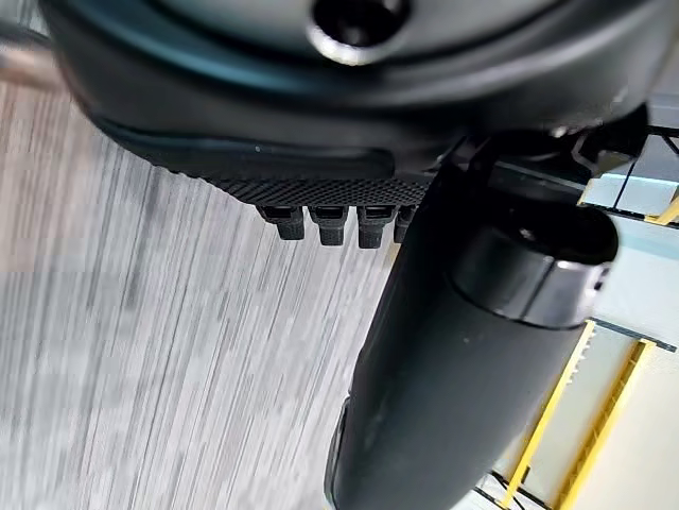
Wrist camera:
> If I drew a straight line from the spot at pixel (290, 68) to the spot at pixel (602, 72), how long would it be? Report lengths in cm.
4.5 centimeters
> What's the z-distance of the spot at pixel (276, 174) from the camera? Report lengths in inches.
2.5 inches
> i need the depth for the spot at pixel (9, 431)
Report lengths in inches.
22.4 inches
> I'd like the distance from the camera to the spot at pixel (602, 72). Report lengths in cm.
4.6 centimeters
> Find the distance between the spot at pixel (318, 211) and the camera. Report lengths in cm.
16.7 centimeters
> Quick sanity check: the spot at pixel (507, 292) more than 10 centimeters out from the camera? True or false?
false
